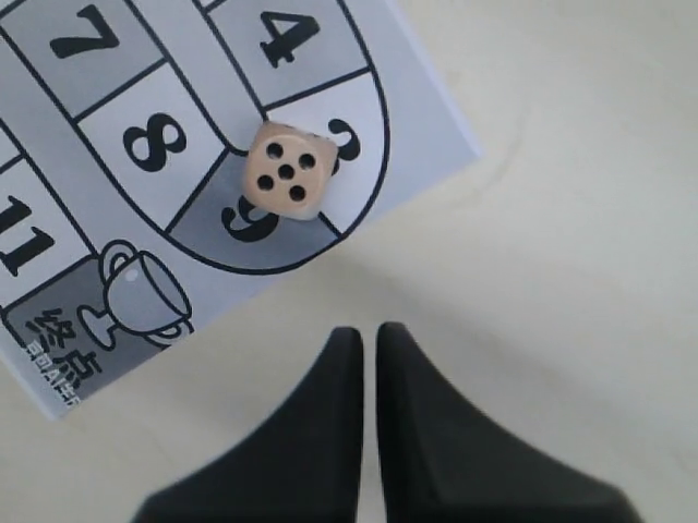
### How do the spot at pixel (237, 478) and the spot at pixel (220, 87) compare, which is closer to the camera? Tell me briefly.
The spot at pixel (237, 478), I think.

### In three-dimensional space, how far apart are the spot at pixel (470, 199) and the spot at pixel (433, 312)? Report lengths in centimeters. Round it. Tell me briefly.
~5 centimetres

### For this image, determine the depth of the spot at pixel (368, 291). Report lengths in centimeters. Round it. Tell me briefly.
Close to 22 centimetres.

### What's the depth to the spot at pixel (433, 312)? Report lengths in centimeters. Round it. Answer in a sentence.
It's about 22 centimetres away.

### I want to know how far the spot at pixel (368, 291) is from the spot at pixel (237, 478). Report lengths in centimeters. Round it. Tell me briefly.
Looks like 16 centimetres.

